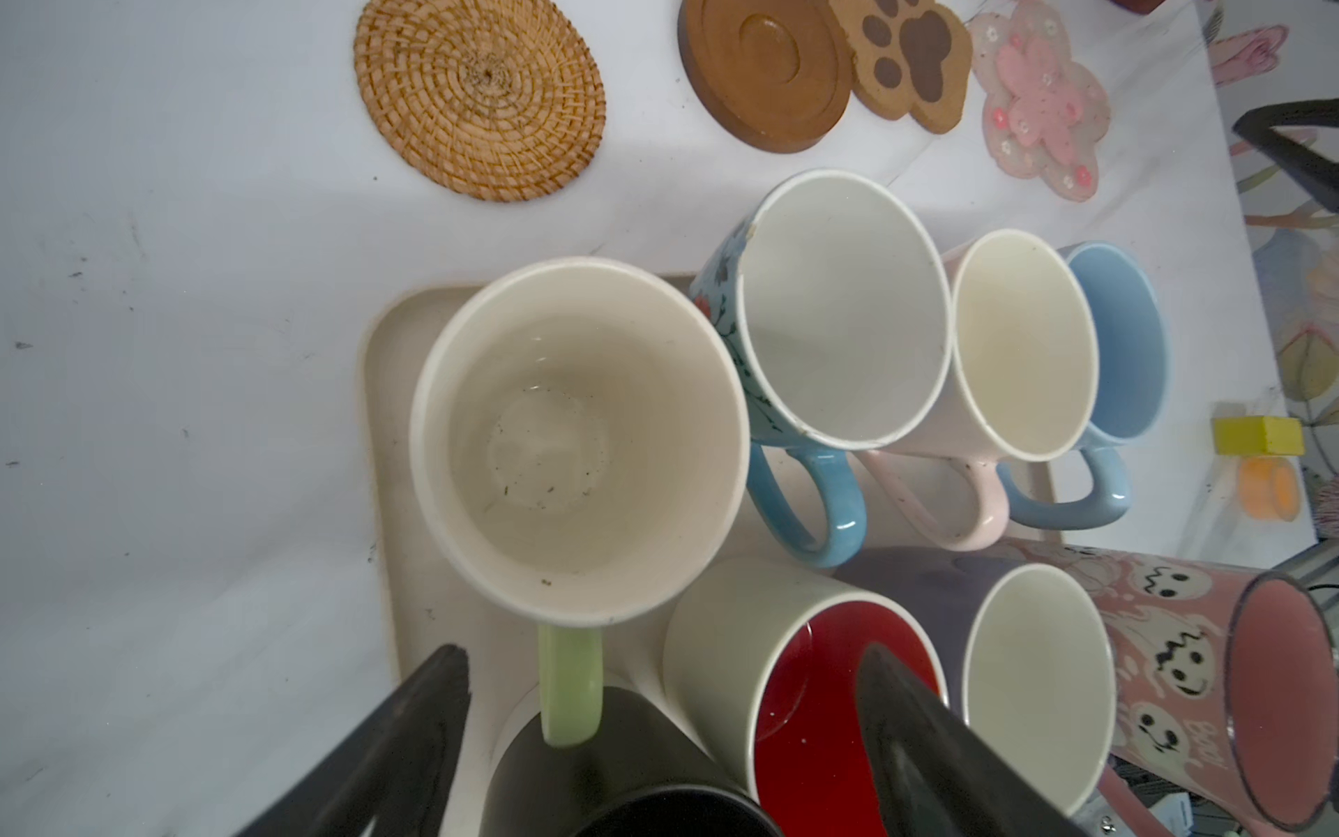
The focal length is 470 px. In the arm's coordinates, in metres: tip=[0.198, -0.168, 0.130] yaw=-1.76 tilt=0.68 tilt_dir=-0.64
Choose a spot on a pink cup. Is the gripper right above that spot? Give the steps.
Pink cup: pixel (1220, 635)
Spot straight below the gripper: (565, 569)
Offset right in the image ≈ 0.230 m
Offset up in the image ≈ -0.020 m
Image right, in the arm's axes = (cos(yaw), sin(yaw)) = (cos(-1.76), sin(-1.76)) = (-0.188, -0.982)
Image up, in the arm's axes = (-sin(yaw), cos(yaw)) = (0.982, -0.188)
Move = offset right × image right + offset up × image up = 0.230 × (-0.188, -0.982) + (-0.020) × (0.982, -0.188) = (-0.063, -0.222) m
Goal = tip + move = (0.198, -0.168) + (-0.063, -0.222) = (0.135, -0.390) m
Length of the move = √((-0.063)² + (-0.222)²) = 0.231 m
Lined up (within 0.02 m)? 0.231 ≥ 0.02, so no
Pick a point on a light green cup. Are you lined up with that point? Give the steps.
Light green cup: pixel (579, 420)
Spot straight below the gripper: (565, 569)
Offset right in the image ≈ 0.003 m
Offset up in the image ≈ 0.062 m
Image right, in the arm's axes = (cos(yaw), sin(yaw)) = (cos(-1.76), sin(-1.76)) = (-0.188, -0.982)
Image up, in the arm's axes = (-sin(yaw), cos(yaw)) = (0.982, -0.188)
Move = offset right × image right + offset up × image up = 0.003 × (-0.188, -0.982) + 0.062 × (0.982, -0.188) = (0.060, -0.015) m
Goal = tip + move = (0.198, -0.168) + (0.060, -0.015) = (0.258, -0.183) m
Length of the move = √(0.060² + (-0.015)²) = 0.062 m
Lined up (within 0.02 m)? 0.062 ≥ 0.02, so no
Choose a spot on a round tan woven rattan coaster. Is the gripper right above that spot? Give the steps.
Round tan woven rattan coaster: pixel (481, 85)
Spot straight below the gripper: (565, 569)
Offset right in the image ≈ -0.044 m
Offset up in the image ≈ 0.202 m
Image right, in the arm's axes = (cos(yaw), sin(yaw)) = (cos(-1.76), sin(-1.76)) = (-0.188, -0.982)
Image up, in the arm's axes = (-sin(yaw), cos(yaw)) = (0.982, -0.188)
Move = offset right × image right + offset up × image up = -0.044 × (-0.188, -0.982) + 0.202 × (0.982, -0.188) = (0.207, 0.005) m
Goal = tip + move = (0.198, -0.168) + (0.207, 0.005) = (0.405, -0.163) m
Length of the move = √(0.207² + 0.005²) = 0.207 m
Lined up (within 0.02 m)? 0.207 ≥ 0.02, so no
